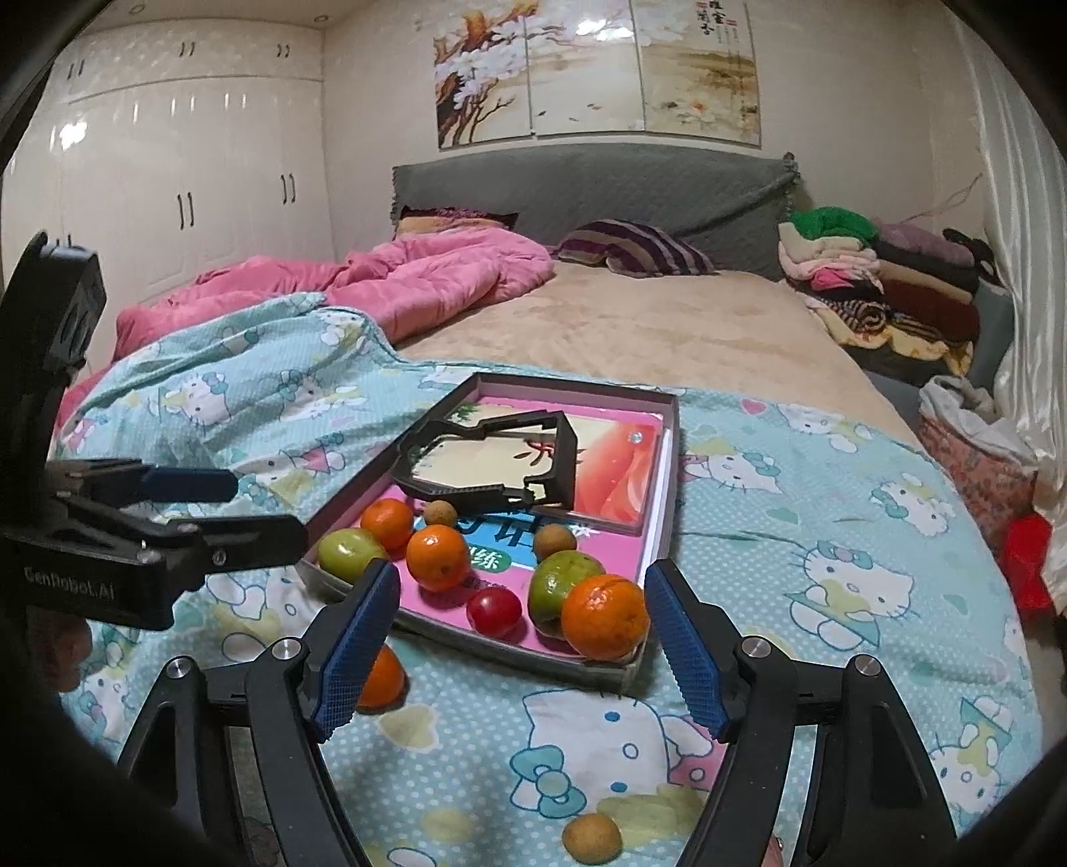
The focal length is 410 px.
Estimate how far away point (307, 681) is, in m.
0.07
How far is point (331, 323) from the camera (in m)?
0.55
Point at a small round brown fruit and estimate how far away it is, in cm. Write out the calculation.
Location: (553, 537)
Endpoints: (532, 547), (572, 533)
Apparent size = √((572 − 532)² + (547 − 533)²) = 42 px
Real size ≈ 2.6 cm
Depth = focal length × real size ÷ apparent size = 410 × 2.6 ÷ 42 = 25.4 cm
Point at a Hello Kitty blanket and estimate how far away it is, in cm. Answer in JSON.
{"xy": [831, 540], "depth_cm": 24.5}
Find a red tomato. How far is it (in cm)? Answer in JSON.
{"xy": [494, 609], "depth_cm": 20.6}
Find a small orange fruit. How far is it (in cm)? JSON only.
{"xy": [605, 615], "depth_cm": 16.2}
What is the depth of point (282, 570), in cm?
24.9
